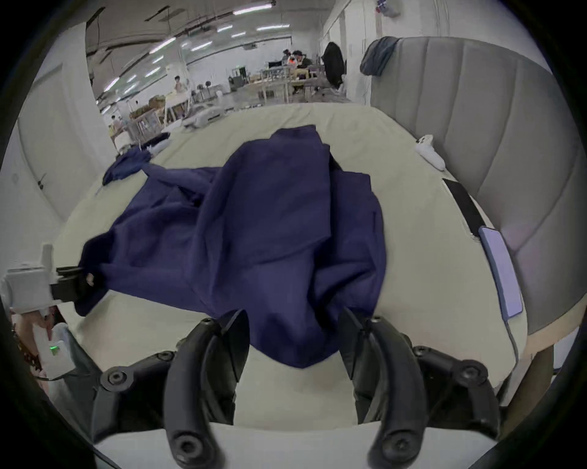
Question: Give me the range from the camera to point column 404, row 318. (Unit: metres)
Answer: 0.139m.

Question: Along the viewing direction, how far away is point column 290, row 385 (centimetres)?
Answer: 11.6cm.

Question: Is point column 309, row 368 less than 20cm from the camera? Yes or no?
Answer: Yes.

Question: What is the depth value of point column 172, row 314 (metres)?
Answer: 0.157m.

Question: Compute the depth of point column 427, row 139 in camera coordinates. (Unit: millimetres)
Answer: 314mm.

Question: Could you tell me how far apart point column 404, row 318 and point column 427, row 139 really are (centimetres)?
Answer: 43.8cm.

